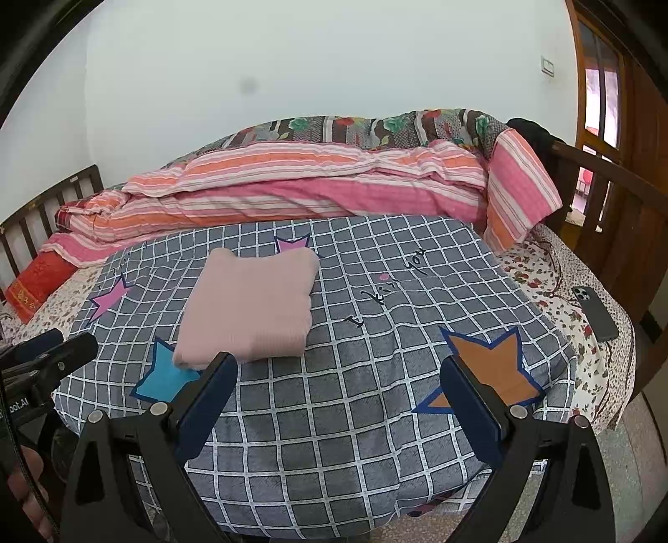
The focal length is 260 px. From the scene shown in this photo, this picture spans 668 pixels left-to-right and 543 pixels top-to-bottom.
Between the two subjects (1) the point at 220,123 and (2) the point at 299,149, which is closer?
(2) the point at 299,149

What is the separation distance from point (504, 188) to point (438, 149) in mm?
206

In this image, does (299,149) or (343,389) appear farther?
(299,149)

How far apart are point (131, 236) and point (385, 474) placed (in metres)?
0.913

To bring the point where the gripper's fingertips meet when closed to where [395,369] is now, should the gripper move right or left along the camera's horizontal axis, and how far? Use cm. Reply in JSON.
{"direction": "right", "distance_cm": 6.5}

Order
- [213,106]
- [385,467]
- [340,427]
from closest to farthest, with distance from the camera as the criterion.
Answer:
[385,467]
[340,427]
[213,106]

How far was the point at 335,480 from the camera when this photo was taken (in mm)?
218

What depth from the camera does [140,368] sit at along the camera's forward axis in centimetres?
29.1

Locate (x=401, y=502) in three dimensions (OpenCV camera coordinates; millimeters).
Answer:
(67, 237, 199)

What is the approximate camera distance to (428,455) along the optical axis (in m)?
0.229

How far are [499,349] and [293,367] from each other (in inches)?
10.67

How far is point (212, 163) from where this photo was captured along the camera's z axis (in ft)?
1.919

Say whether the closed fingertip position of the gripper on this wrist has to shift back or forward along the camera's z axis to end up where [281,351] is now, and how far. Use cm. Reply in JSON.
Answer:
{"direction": "forward", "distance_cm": 14.9}

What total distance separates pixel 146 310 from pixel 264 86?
2.432ft

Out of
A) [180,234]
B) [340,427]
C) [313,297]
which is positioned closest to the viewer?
[340,427]

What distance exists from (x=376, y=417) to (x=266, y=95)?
2.941 feet

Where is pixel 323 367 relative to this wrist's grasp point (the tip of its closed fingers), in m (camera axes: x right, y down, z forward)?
(-0.020, 0.064, 0.171)

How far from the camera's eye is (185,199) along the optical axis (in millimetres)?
592

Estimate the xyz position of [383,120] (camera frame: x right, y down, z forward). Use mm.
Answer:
(129, -481, 640)

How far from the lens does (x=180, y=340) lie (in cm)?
28.6

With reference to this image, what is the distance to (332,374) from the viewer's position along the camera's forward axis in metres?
0.295

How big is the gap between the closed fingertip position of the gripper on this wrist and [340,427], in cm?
17.5

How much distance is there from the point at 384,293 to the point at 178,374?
33.6cm

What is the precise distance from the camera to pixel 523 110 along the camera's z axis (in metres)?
0.612

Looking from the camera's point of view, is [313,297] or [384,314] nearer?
[384,314]

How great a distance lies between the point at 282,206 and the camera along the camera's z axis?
23.75 inches

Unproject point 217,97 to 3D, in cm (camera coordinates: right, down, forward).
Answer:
(-42.6, -65.7, 65.0)
